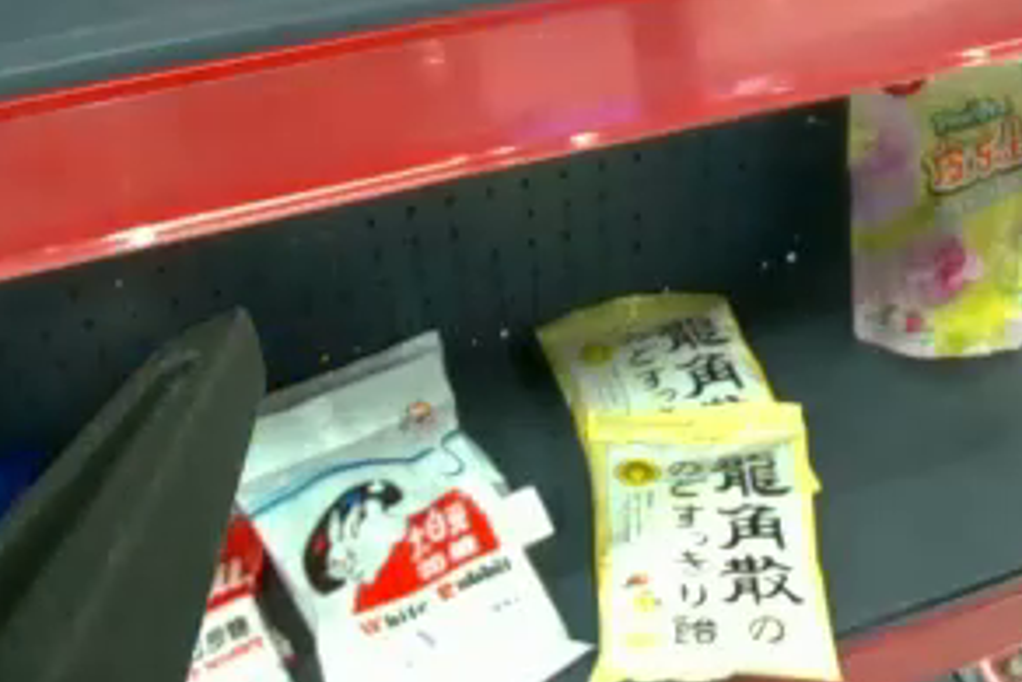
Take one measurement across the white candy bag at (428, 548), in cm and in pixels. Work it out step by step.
Actual size ≈ 14.2 cm
Opposite edges: (294, 603), (538, 505)
Size in pixels = √((538 − 294)² + (603 − 505)²) = 263 px
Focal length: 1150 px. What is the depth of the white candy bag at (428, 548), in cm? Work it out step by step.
Depth = focal length × actual size ÷ size in pixels = 1150 × 14.2 ÷ 263 = 62.1 cm
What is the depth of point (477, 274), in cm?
73.5
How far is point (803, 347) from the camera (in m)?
0.78
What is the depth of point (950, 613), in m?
0.65
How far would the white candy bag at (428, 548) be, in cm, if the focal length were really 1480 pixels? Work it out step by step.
Depth = focal length × actual size ÷ size in pixels = 1480 × 14.2 ÷ 263 = 79.9 cm
